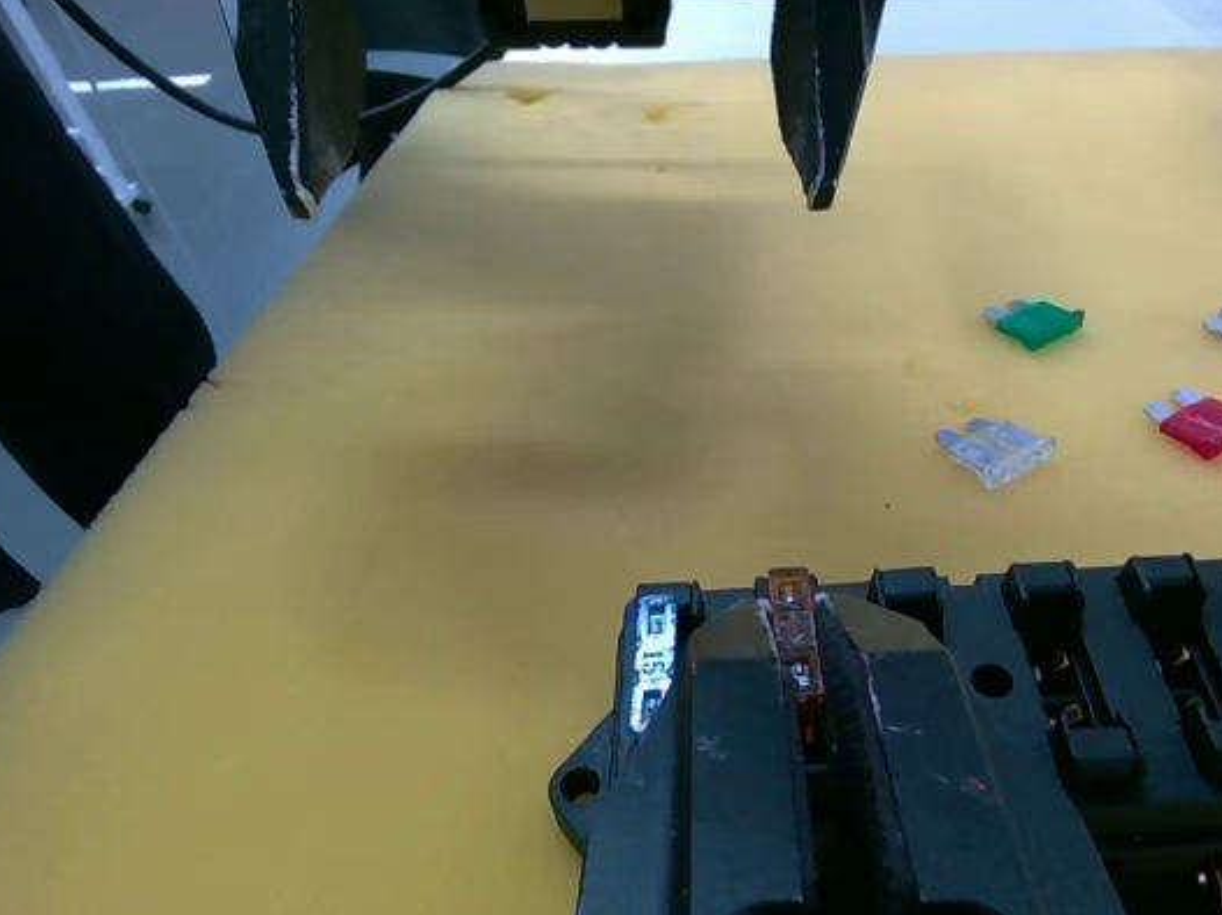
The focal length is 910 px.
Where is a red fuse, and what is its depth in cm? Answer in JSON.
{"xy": [1197, 421], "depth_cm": 19.4}
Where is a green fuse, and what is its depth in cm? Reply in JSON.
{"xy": [1037, 323], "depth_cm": 22.5}
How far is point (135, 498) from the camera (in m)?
0.18
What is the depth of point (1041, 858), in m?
0.06
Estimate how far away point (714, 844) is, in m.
0.06
